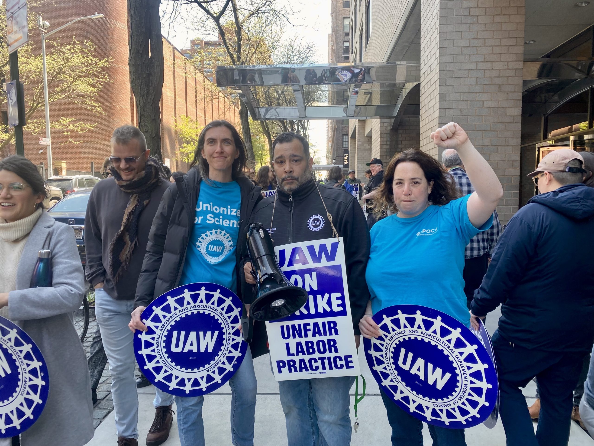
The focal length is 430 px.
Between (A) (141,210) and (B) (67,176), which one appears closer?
(A) (141,210)

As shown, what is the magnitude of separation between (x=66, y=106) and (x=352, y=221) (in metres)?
38.3

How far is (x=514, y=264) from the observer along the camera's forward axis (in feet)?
7.22

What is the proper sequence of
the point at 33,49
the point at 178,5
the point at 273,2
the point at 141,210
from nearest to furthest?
the point at 141,210
the point at 178,5
the point at 273,2
the point at 33,49

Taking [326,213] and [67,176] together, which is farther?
[67,176]

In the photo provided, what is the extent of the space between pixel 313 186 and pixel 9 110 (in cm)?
568

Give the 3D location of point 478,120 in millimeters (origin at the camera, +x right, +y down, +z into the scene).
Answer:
(2485, -1399, 5867)

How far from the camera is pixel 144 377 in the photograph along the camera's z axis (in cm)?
382

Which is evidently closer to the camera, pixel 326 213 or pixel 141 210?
pixel 326 213

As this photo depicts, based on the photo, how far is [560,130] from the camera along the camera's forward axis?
32.1 ft

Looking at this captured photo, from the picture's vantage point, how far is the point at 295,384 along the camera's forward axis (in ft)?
7.52

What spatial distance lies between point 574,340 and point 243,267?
5.76ft

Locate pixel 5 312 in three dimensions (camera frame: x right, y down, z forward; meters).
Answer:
(-1.40, 0.43, 2.05)

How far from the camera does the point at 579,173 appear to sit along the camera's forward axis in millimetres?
2309

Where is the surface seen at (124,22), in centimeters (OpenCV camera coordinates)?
(-1389, -1612, 3456)

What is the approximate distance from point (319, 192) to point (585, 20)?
825 centimetres

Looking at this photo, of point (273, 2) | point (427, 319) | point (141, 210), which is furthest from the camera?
point (273, 2)

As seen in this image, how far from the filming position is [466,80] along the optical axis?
5871 millimetres

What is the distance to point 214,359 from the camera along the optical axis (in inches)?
94.2

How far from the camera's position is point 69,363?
7.05 ft

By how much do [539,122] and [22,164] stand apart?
459 inches

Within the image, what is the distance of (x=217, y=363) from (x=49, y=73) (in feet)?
100

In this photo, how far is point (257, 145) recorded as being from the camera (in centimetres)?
4141
